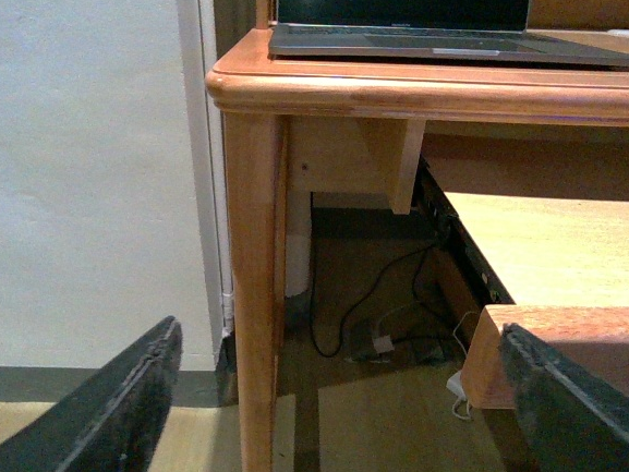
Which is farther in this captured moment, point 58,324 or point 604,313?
point 58,324

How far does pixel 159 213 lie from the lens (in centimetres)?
66.9

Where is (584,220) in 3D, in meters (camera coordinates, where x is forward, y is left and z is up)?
(0.294, -0.180, 0.010)

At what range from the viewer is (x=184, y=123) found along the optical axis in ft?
1.982

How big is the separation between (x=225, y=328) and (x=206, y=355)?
0.214ft

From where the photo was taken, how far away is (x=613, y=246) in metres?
0.266

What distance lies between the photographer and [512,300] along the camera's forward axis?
0.212 m

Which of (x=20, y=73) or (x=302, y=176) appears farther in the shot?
(x=302, y=176)

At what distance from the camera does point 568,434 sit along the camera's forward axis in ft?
0.262

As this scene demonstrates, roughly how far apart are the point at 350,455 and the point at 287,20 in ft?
2.455

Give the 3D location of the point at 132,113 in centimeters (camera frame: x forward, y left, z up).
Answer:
(59.0, 25.0, 16.7)

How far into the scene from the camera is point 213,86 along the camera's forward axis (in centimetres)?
28.2

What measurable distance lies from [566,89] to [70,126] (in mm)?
588

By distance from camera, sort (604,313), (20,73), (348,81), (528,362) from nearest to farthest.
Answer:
(528,362)
(604,313)
(348,81)
(20,73)

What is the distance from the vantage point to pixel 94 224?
669 mm

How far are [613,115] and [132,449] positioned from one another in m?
0.340

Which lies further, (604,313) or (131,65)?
(131,65)

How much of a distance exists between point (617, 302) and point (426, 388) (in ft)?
2.677

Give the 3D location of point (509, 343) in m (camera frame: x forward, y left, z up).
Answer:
(0.099, -0.044, -0.025)

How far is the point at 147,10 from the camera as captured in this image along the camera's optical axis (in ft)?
1.740

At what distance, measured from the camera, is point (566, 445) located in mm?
81

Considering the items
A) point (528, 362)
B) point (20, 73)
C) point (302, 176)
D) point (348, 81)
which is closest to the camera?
point (528, 362)

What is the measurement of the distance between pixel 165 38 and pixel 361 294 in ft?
2.860
